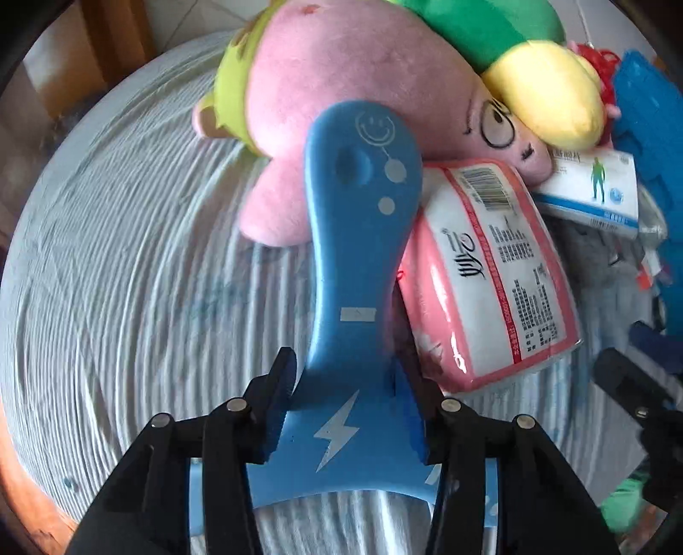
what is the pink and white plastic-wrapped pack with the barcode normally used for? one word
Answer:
wiping
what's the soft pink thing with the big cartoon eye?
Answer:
a plush toy
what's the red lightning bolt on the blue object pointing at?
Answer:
the lightning bolt is white, not red
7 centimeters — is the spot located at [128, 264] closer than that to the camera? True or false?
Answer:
false
